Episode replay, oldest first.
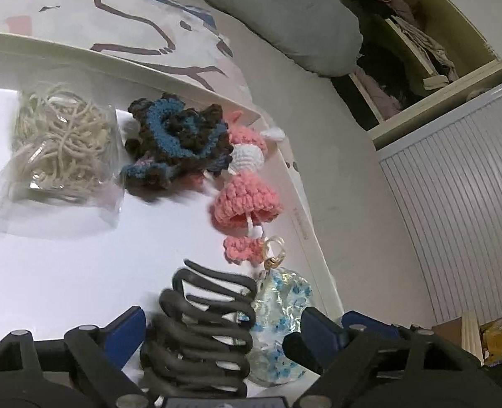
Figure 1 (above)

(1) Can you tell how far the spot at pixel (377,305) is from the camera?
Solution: around 0.511 m
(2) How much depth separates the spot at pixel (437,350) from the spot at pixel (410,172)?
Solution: around 0.880 m
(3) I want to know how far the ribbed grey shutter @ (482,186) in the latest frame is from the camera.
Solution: around 0.801 m
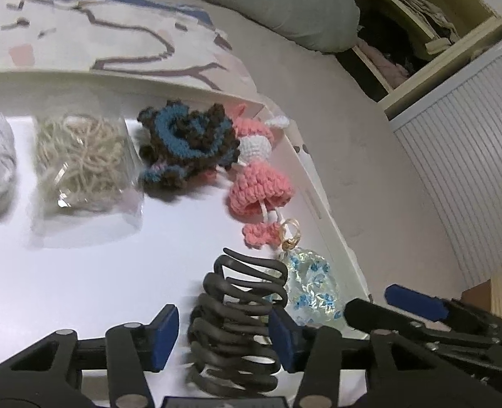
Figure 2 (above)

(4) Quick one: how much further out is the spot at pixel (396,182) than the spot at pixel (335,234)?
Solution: around 0.441 m
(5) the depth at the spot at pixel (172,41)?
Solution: around 0.395 m
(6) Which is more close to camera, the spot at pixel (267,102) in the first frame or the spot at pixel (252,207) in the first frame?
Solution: the spot at pixel (252,207) in the first frame
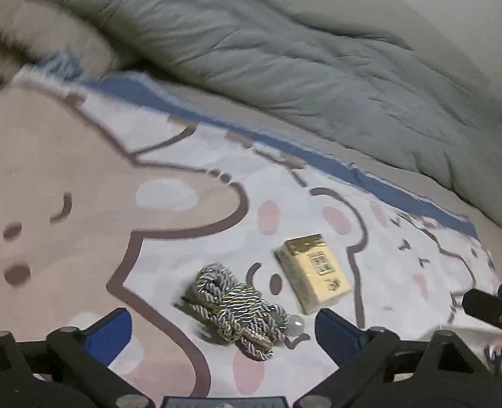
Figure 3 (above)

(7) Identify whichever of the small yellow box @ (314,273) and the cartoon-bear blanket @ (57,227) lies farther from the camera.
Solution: the small yellow box
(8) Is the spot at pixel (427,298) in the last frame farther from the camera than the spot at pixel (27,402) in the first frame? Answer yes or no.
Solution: yes
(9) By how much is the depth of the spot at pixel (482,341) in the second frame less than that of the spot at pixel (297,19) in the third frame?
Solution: 0.610 m
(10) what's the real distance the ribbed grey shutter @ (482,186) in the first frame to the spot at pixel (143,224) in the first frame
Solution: around 1.022 m
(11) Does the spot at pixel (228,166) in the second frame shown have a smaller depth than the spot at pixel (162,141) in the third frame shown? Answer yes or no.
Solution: yes
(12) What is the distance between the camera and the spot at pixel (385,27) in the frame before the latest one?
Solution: around 1.089 m
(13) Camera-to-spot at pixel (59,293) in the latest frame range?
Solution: around 0.204 m
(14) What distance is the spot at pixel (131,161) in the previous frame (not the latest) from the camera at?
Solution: around 0.222 m
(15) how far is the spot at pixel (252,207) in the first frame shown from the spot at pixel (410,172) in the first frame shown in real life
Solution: around 0.901 m
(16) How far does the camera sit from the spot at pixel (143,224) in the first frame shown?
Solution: around 0.212 m
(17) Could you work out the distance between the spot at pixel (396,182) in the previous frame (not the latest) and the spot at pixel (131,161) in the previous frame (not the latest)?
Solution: around 0.698 m
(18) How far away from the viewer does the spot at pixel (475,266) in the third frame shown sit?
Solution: around 0.504 m
